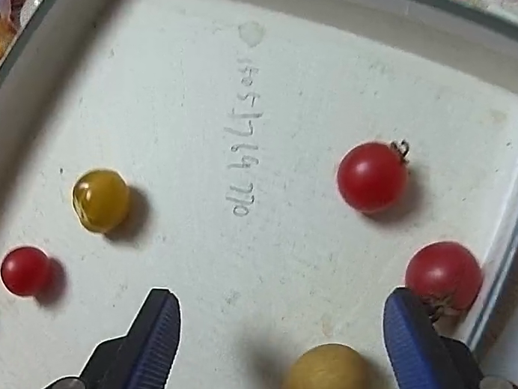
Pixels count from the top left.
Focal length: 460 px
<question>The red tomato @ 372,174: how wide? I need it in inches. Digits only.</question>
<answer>0.9</answer>
